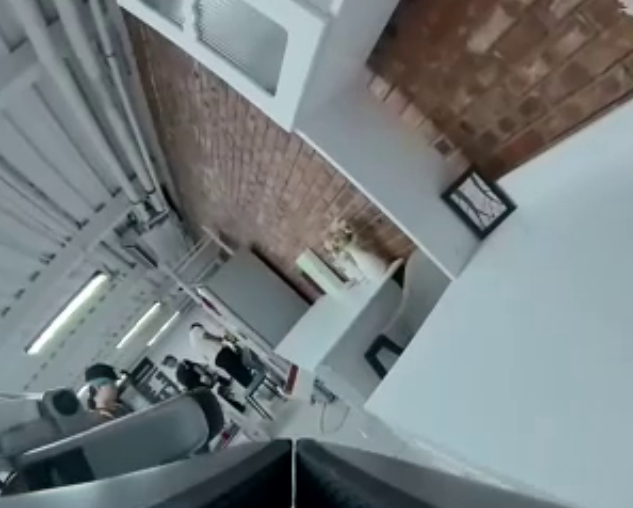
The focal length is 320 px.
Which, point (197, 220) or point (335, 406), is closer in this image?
point (335, 406)

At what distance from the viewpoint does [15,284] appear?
7.665 feet

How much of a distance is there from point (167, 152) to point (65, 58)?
1284 millimetres

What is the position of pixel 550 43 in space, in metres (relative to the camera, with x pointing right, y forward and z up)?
(0.446, 0.495, 0.407)

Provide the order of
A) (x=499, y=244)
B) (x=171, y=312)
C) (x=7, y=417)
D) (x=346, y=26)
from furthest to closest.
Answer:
(x=171, y=312) → (x=499, y=244) → (x=346, y=26) → (x=7, y=417)

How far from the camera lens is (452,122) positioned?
0.783 metres

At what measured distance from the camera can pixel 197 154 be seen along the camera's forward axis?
2115 millimetres

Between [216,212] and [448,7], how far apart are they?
249.8 cm

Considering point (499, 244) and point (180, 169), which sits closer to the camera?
point (499, 244)

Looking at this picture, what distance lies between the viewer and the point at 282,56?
0.573 meters

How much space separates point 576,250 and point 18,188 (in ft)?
9.366

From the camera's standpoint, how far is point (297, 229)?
192.5 cm

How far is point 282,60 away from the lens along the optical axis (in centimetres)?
58.1

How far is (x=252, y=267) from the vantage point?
108.09 inches

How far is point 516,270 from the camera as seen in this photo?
21.50 inches

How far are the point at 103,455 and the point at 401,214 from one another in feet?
2.299

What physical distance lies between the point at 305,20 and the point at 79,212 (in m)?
3.125

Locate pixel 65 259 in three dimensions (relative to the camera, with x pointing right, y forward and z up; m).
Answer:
(-2.483, 2.693, -0.005)

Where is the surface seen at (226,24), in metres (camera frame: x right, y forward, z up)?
(-0.175, 0.582, 0.472)

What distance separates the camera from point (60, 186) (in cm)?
221.0

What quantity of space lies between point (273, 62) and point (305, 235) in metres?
1.348

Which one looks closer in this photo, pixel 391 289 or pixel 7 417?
pixel 7 417

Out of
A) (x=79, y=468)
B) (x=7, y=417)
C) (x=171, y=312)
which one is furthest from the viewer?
(x=171, y=312)
